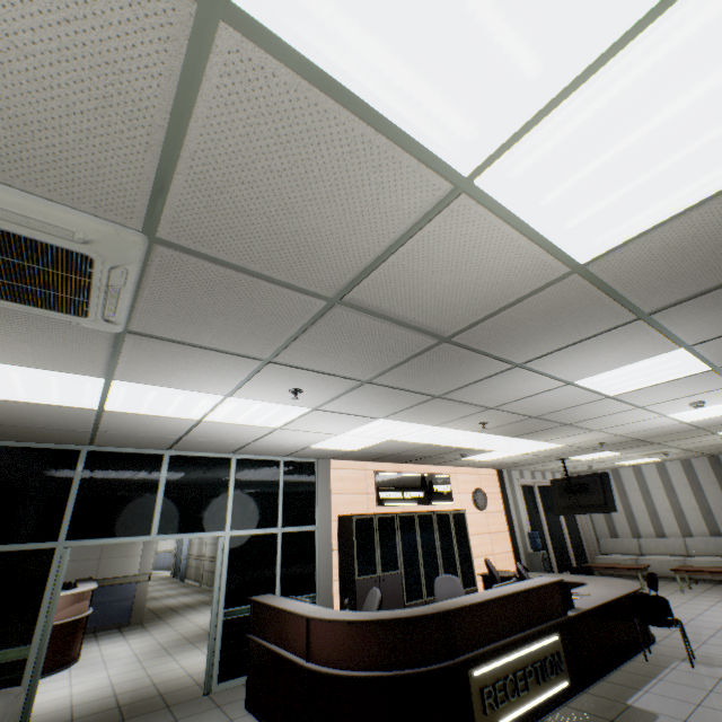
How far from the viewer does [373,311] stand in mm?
2338

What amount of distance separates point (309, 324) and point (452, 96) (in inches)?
61.8

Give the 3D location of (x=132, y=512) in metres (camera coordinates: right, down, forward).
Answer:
(-3.34, 2.22, 5.28)

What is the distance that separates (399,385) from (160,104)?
9.49 feet

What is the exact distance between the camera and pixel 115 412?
3906 mm

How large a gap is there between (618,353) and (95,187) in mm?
3826

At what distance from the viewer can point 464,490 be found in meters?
9.62

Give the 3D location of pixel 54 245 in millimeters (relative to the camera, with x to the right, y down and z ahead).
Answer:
(-1343, -507, 1583)

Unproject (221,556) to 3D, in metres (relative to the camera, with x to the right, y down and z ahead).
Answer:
(-2.22, 3.12, 5.75)

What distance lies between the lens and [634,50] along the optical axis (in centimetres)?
108

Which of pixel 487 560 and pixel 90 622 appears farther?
pixel 90 622

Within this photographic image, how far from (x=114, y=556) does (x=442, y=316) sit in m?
11.4

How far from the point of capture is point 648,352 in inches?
127

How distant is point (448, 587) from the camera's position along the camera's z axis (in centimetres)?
577

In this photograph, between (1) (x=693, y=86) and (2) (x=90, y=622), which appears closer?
(1) (x=693, y=86)

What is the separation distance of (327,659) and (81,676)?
214 inches

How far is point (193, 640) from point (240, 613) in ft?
10.7

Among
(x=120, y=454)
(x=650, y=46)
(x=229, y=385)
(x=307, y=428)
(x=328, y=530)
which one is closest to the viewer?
(x=650, y=46)

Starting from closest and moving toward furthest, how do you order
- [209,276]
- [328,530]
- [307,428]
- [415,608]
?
[209,276] < [415,608] < [307,428] < [328,530]

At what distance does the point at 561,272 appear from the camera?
6.77ft

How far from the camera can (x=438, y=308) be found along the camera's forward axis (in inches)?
92.4

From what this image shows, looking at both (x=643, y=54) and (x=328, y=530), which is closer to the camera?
(x=643, y=54)

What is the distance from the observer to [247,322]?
2.37m
